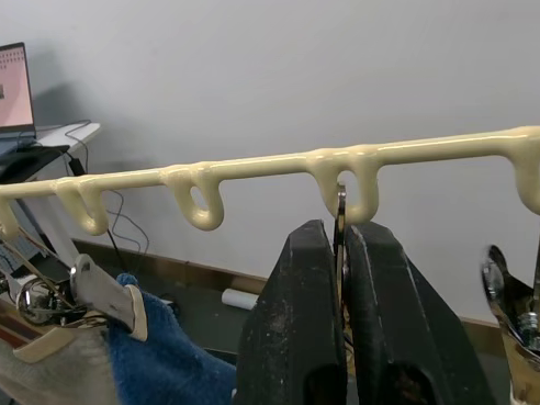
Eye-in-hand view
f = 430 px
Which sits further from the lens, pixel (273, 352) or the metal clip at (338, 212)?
The metal clip at (338, 212)
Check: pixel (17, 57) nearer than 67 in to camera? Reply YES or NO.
YES
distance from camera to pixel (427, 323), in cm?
6 cm
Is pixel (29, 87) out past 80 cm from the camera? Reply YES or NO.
YES
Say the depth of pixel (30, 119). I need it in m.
1.05 m
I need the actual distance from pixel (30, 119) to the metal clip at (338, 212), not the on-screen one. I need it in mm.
1134 mm
